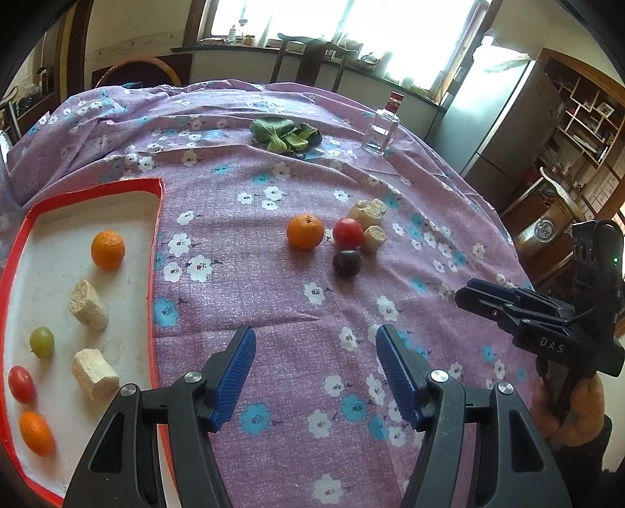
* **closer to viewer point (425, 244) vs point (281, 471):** Point (281, 471)
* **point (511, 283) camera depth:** 284 mm
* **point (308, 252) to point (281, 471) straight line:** 196 mm
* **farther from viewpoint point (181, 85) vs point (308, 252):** Point (181, 85)
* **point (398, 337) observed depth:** 103 mm
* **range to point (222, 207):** 242 mm
